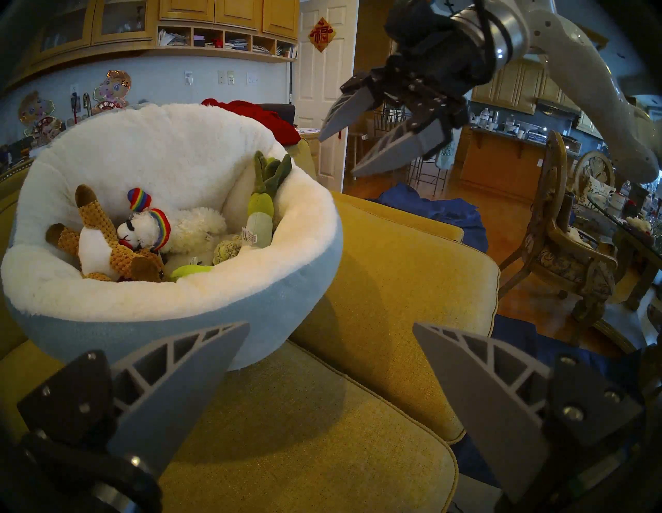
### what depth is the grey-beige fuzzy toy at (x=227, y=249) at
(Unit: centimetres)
37.3

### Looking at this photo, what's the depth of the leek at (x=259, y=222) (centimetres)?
37.8

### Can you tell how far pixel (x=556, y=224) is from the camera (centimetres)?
109.1

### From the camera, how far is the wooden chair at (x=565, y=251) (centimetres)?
108.9

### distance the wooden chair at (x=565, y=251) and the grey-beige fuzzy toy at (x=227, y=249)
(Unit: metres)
1.518

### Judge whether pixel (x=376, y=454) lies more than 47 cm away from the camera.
no

